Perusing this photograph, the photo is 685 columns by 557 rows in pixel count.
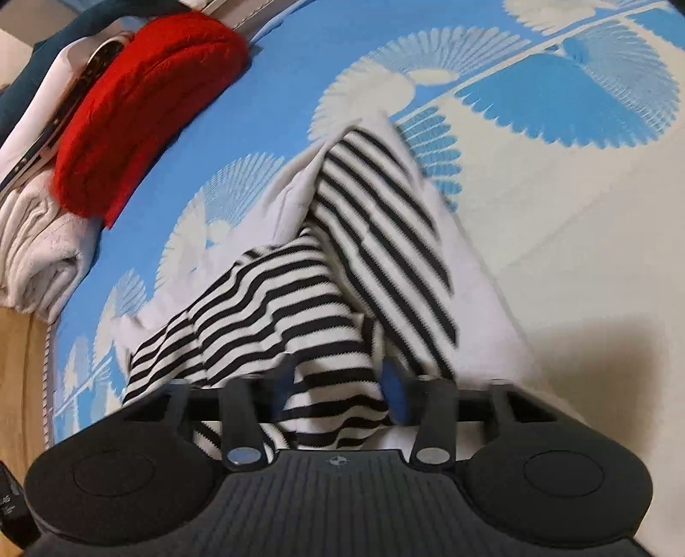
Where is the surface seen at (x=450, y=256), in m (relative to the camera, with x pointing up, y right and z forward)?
(0.020, 0.069, 0.192)

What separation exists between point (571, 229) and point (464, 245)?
0.075m

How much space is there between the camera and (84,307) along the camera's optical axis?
25.16 inches

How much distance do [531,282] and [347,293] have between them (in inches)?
4.60

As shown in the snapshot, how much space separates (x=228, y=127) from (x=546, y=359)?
533mm

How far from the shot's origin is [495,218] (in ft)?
0.640

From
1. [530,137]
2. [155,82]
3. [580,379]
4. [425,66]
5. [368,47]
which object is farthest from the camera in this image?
[155,82]

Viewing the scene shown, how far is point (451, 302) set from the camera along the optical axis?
0.605 ft

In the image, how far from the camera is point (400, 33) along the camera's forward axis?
319 mm

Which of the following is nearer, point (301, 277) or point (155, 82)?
point (301, 277)

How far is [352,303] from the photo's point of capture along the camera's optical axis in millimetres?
203

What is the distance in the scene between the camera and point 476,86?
23.5 cm

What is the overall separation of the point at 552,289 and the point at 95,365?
2.330ft

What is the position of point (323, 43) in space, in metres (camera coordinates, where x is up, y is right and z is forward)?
(0.395, -0.027, 0.411)

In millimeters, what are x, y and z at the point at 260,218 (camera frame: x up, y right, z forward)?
(56, -63, 251)

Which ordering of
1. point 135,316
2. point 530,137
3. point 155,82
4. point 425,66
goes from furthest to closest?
point 155,82, point 135,316, point 425,66, point 530,137

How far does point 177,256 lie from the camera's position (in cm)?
40.9

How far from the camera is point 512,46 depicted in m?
0.225

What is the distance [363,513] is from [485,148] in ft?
0.818

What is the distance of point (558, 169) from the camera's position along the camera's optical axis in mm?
178

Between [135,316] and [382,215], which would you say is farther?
[135,316]

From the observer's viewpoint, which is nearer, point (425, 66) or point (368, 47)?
point (425, 66)

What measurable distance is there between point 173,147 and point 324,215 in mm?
569
